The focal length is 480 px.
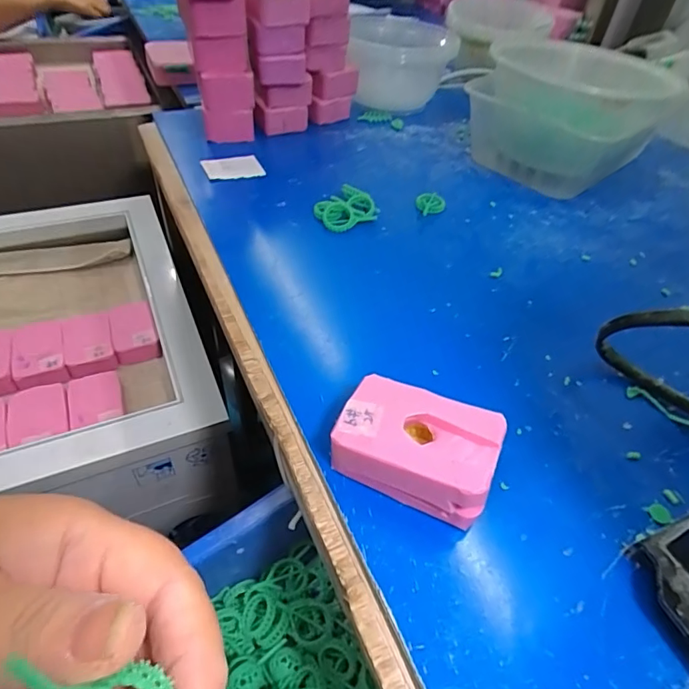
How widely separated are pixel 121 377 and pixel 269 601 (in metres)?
0.307

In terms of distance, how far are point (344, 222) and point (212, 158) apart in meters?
0.154

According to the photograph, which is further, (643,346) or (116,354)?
(116,354)

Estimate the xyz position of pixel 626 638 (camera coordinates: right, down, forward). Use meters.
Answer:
(0.110, 0.115, 0.188)

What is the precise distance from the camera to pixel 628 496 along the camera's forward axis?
0.230 metres

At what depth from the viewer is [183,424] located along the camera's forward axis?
41.7 centimetres

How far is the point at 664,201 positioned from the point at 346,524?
0.435 metres

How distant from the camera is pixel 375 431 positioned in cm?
21.4

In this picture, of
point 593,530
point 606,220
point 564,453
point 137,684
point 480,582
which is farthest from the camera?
point 606,220

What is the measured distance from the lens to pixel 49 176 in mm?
718

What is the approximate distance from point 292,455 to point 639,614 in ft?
0.528

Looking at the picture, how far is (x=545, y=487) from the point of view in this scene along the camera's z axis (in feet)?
0.755

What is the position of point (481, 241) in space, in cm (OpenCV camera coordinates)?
(10.7, -8.1, 37.6)

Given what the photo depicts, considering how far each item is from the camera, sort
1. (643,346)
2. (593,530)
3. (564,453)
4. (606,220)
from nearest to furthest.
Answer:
1. (593,530)
2. (564,453)
3. (643,346)
4. (606,220)

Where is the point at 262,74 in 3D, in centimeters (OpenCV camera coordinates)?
(-7.3, -24.3, 43.1)

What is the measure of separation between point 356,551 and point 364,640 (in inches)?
1.27

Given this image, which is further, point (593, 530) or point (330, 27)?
point (330, 27)

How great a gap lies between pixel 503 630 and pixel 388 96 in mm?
525

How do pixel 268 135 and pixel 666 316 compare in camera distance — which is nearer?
pixel 666 316

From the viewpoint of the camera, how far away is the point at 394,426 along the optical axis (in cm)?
21.5

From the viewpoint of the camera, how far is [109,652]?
3.82 inches

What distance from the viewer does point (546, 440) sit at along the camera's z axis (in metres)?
0.250

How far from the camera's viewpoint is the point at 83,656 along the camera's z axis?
0.325 ft
